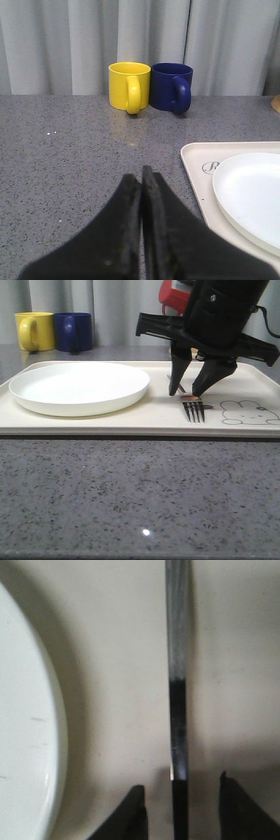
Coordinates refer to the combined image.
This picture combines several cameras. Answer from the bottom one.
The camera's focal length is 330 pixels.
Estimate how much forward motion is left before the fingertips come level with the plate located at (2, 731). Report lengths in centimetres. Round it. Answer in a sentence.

The approach-axis offset between the TCP and the plate located at (2, 731) is 4 centimetres.

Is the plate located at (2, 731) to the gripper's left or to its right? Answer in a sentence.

Horizontally, the plate located at (2, 731) is offset from the gripper to the left.

